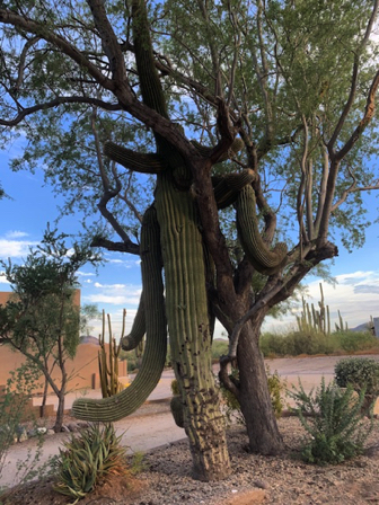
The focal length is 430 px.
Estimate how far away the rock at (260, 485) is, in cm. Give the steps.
Edge pixels: (253, 482), (268, 486)
True size ≈ 14.1 cm
Apparent size = √((268 − 253)² + (486 − 482)²) = 16 px
Depth = focal length × true size ÷ apparent size = 430 × 14.1 ÷ 16 = 378.9 cm
